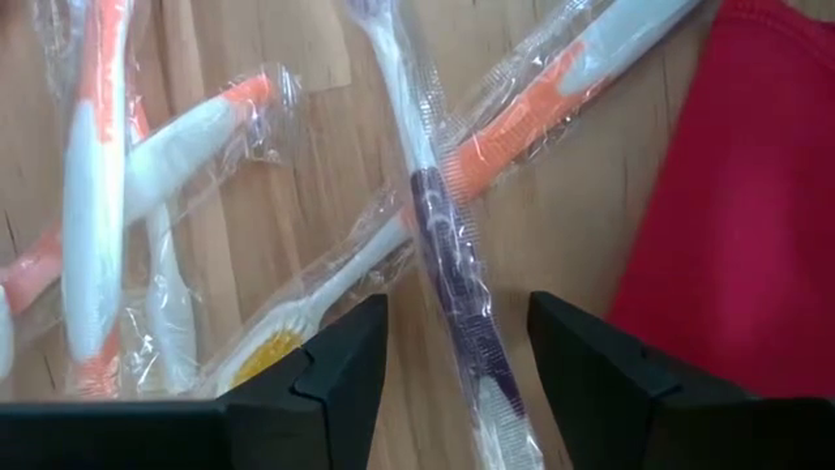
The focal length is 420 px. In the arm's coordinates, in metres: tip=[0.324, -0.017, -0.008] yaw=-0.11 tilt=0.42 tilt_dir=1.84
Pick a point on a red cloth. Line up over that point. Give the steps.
Red cloth: at (750, 196)
Spot straight below the gripper: (466, 306)
Gap right in the picture: about 0.061 m
Gap up in the picture: about 0.027 m
Picture right, in the arm's axes = (cos(yaw), sin(yaw)) = (cos(-0.11), sin(-0.11)) = (0.994, -0.110)
Picture up, in the arm's axes = (-sin(yaw), cos(yaw)) = (0.110, 0.994)
Move = gap right * picture right + gap up * picture up = 0.061 * (0.994, -0.110) + 0.027 * (0.110, 0.994) = (0.064, 0.020) m
Target = tip + move = (0.324, -0.017) + (0.064, 0.020) = (0.388, 0.003) m
Length of the move = sqrt(0.064^2 + 0.020^2) = 0.067 m
Lined up to begin with (within 0.02 m)? 0.067 >= 0.02, so no
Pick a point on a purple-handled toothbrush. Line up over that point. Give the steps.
Purple-handled toothbrush: at (450, 280)
Spot straight below the gripper: (466, 306)
Gap right in the picture: about -0.003 m
Gap up in the picture: about 0.008 m
Picture right, in the arm's axes = (cos(yaw), sin(yaw)) = (cos(-0.11), sin(-0.11)) = (0.994, -0.110)
Picture up, in the arm's axes = (-sin(yaw), cos(yaw)) = (0.110, 0.994)
Move = gap right * picture right + gap up * picture up = -0.003 * (0.994, -0.110) + 0.008 * (0.110, 0.994) = (-0.002, 0.008) m
Target = tip + move = (0.324, -0.017) + (-0.002, 0.008) = (0.322, -0.009) m
Length of the move = sqrt((-0.002)^2 + 0.008^2) = 0.008 m
Lined up to begin with (within 0.02 m)? 0.008 < 0.02, so yes
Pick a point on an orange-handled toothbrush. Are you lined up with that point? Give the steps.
Orange-handled toothbrush: at (548, 97)
Spot straight below the gripper: (466, 306)
Gap right in the picture: about 0.019 m
Gap up in the picture: about 0.051 m
Picture right, in the arm's axes = (cos(yaw), sin(yaw)) = (cos(-0.11), sin(-0.11)) = (0.994, -0.110)
Picture up, in the arm's axes = (-sin(yaw), cos(yaw)) = (0.110, 0.994)
Move = gap right * picture right + gap up * picture up = 0.019 * (0.994, -0.110) + 0.051 * (0.110, 0.994) = (0.024, 0.049) m
Target = tip + move = (0.324, -0.017) + (0.024, 0.049) = (0.348, 0.032) m
Length of the move = sqrt(0.024^2 + 0.049^2) = 0.055 m
Lined up (within 0.02 m)? 0.055 >= 0.02, so no
